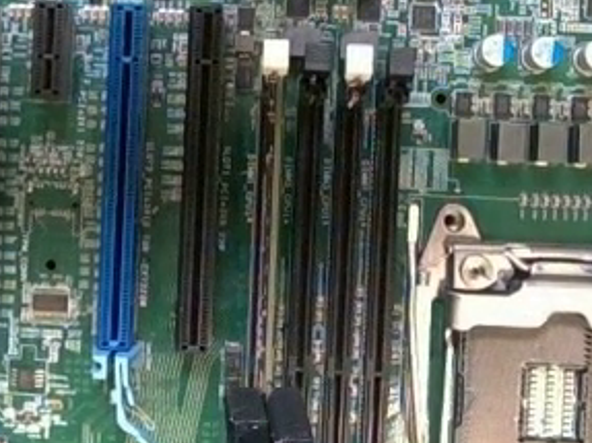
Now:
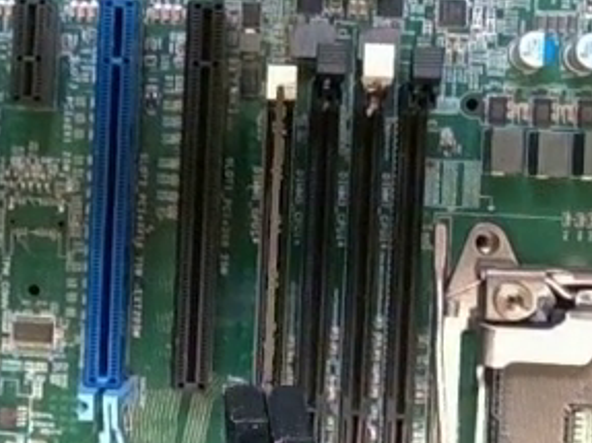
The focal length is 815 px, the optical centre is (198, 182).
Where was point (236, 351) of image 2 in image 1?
[232, 318]
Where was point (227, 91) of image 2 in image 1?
[225, 86]
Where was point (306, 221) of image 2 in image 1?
[294, 202]
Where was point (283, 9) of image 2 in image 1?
[275, 13]
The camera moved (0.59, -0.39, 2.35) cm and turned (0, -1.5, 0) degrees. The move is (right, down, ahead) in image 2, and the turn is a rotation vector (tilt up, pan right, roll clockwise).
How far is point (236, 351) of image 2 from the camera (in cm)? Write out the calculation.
Match in image 1: (232, 318)
Lens distortion: small
Without the rotation = (232, 318) rotated by (0, 1.5, 0) degrees = (253, 318)
Disparity in y = 318 − 351 = -33 px
Pixels from centre = 318 − 182 = 136 px
Depth = (focal length × move down − pixels from centre × move ahead) / disparity = (815 × (-0.39) − 136 × 2.35) / (-33) = (-317.85 − 319.6) / (-33) = -637.45 / (-33) = 19.3 cm
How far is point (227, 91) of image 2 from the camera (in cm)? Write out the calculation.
Match in image 1: (225, 86)
Lens distortion: small
Without the rotation = (225, 86) rotated by (0, 1.5, 0) degrees = (246, 86)
Disparity in x = 246 − 227 = 19 px
Pixels from centre = 246 − 198 = 48 px
Depth = (focal length × move right − pixels from centre × move ahead) / disparity = (815 × 0.59 − 48 × 2.35) / 19 = (480.85 − 112.8) / 19 = 368.05 / 19 = 19.4 cm
